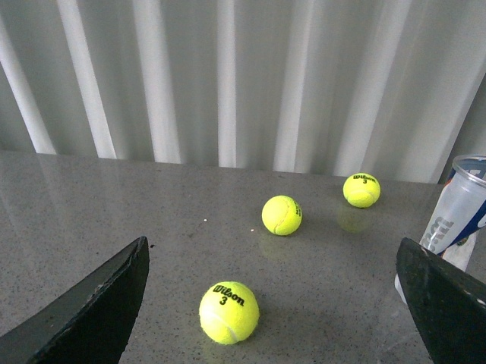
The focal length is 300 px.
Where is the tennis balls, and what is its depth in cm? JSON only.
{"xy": [228, 312], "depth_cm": 32.7}
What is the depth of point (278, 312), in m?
0.388
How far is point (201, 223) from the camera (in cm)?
53.7
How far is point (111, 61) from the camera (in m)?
0.621
